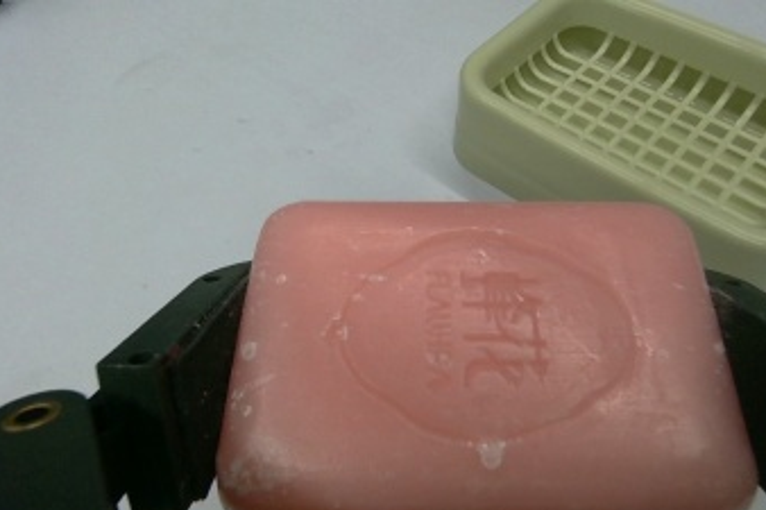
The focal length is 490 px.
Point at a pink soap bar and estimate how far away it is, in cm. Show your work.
Location: (481, 381)
Edge pixels: (234, 364), (726, 364)
Apparent size = 726 - 234 = 492 px
Physical size: about 7.2 cm
Distance from the camera = focal length * physical size / apparent size = 490 * 7.2 / 492 = 7.2 cm
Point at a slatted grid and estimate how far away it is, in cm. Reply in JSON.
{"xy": [712, 141], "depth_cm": 16.8}
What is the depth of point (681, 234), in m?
0.08
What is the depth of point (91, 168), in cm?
19.8
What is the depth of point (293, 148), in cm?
19.9
